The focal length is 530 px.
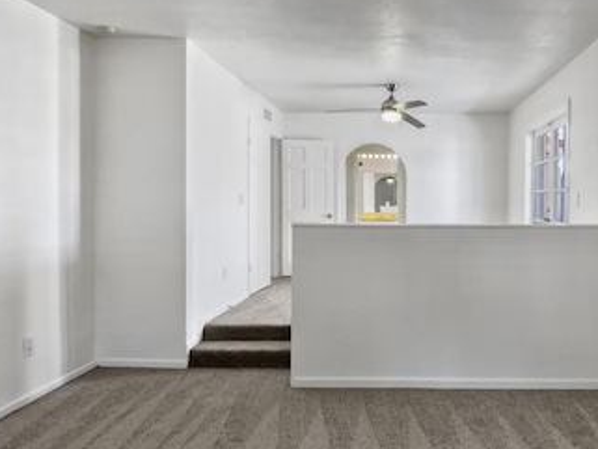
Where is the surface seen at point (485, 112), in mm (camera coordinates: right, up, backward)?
(2530, 1504, -6869)

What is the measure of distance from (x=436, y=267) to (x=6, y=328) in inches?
107

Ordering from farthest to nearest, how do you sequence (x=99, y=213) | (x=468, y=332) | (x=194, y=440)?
(x=99, y=213)
(x=468, y=332)
(x=194, y=440)

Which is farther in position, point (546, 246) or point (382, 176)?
point (382, 176)

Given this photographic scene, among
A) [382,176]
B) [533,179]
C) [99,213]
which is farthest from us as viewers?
[382,176]

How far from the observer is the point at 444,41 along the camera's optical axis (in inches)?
155

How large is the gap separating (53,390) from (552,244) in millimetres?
3546

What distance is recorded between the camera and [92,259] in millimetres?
4380

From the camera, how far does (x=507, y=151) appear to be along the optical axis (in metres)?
6.83

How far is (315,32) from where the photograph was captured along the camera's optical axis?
3.90 m

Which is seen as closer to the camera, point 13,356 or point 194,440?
point 194,440

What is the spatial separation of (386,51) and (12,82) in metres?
2.55

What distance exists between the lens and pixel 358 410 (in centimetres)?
326

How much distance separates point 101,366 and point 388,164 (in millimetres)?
9781

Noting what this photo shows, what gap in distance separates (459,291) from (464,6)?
6.10 ft

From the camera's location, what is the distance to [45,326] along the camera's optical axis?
154 inches

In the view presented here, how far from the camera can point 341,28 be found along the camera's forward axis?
377 centimetres

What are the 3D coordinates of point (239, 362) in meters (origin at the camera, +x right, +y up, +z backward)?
(-0.43, -1.09, -4.30)

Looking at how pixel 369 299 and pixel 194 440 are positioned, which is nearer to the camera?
pixel 194 440

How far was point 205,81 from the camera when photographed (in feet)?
15.4

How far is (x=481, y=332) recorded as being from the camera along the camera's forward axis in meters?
3.52

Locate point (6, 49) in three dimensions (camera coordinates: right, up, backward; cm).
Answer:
(-168, 103, -357)

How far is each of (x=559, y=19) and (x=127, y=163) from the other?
3296 millimetres
